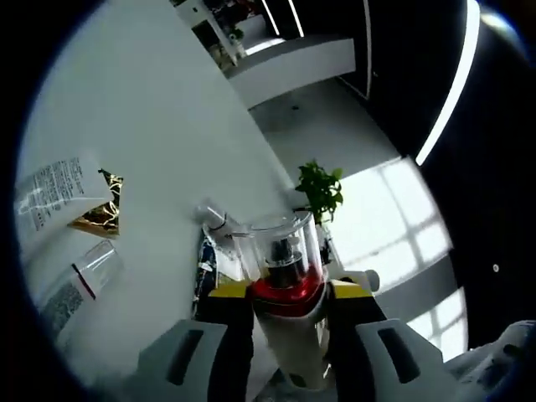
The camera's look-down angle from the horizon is 15°.
